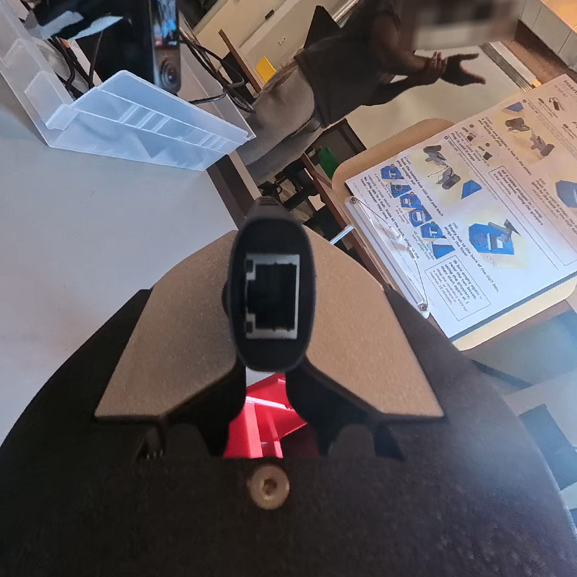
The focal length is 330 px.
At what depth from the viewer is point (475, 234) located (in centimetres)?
50.6

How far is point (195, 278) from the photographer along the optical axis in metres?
0.098

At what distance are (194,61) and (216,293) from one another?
528 mm

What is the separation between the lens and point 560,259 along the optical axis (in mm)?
493

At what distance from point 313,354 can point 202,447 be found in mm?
30

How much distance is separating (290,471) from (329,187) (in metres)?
1.981

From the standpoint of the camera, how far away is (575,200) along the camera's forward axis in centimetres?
51.2

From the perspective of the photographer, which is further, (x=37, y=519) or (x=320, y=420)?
(x=320, y=420)

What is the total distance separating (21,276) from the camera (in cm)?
19.5

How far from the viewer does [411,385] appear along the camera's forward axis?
2.86 inches

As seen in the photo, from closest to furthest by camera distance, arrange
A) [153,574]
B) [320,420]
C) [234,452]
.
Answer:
1. [153,574]
2. [320,420]
3. [234,452]

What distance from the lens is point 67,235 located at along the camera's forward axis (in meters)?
0.237

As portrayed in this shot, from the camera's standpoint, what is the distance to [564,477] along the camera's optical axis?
214.5 cm

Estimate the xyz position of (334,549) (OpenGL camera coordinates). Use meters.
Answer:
(0.006, -0.034, -0.048)

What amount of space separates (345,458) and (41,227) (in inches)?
10.15

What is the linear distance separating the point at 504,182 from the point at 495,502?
58.6cm

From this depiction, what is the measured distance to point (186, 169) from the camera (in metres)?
0.464

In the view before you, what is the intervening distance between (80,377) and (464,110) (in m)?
5.152

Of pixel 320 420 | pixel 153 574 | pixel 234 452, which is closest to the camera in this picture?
pixel 153 574

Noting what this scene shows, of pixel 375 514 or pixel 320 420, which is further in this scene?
pixel 320 420

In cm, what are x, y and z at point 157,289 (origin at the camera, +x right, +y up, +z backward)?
(-3.8, 0.0, -9.3)

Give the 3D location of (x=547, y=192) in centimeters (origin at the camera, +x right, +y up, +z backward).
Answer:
(39.1, 15.1, -51.4)

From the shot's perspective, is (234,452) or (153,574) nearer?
(153,574)
